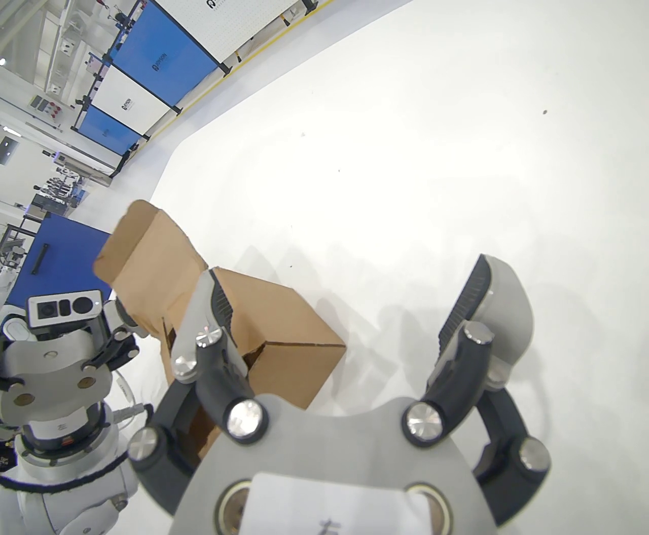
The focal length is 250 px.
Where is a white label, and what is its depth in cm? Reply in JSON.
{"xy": [280, 506], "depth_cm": 4.4}
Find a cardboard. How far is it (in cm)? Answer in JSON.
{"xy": [282, 351], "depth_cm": 13.6}
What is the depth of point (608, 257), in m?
0.122
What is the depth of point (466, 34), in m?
0.233
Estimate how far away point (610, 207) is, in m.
0.128
